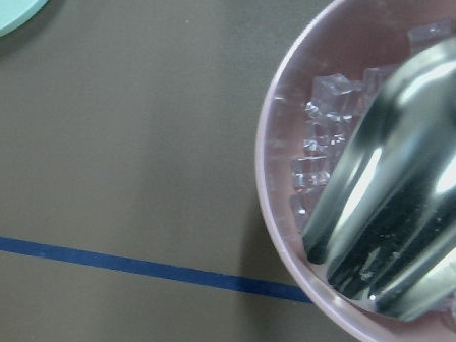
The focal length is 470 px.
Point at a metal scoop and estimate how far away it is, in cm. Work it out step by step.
Position in the image: (414, 215)
Edges: (409, 60), (409, 320)
Apparent span = 320 - 60 = 260 px
Physical span: about 13.3 cm
Depth = focal length * physical span / apparent span = 470 * 13.3 / 260 = 24.0 cm
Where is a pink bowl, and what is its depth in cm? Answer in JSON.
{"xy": [359, 30], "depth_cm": 26.4}
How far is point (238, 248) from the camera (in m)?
0.323
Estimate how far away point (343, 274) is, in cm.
25.6
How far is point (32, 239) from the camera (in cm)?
34.6
